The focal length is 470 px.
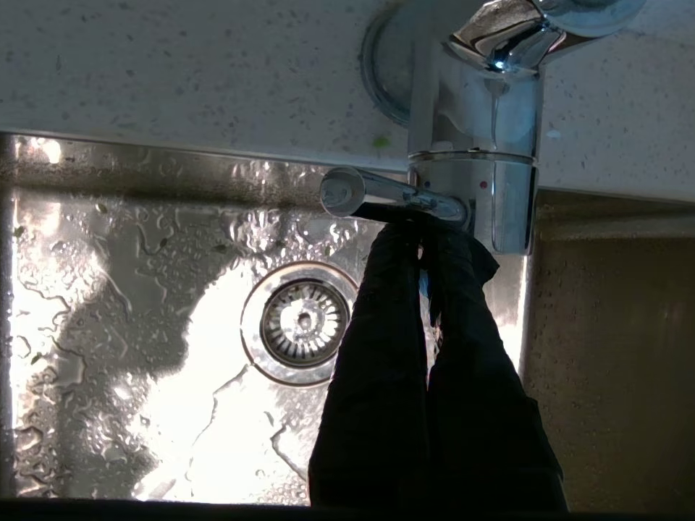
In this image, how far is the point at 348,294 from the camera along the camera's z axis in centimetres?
45.2

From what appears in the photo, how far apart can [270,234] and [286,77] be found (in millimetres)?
225

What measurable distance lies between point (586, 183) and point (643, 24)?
0.283ft

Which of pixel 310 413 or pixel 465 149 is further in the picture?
pixel 310 413

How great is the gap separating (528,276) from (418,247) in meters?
0.420

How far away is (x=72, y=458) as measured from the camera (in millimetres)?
398

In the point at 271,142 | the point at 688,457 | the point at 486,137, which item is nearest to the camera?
the point at 486,137

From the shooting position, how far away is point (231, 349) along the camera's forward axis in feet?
1.395

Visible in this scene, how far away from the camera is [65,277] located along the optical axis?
386 millimetres

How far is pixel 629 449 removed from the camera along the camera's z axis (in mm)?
388

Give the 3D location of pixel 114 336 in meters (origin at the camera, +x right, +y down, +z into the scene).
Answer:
(-0.194, 0.063, 0.399)

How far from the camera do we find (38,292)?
381mm

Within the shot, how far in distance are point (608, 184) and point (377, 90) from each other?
153mm

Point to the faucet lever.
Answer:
(390,199)

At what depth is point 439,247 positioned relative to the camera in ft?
0.381

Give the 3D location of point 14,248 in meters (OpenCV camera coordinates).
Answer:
(-0.255, -0.009, 0.371)

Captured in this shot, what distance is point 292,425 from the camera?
1.464 feet

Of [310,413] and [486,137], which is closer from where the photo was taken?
[486,137]
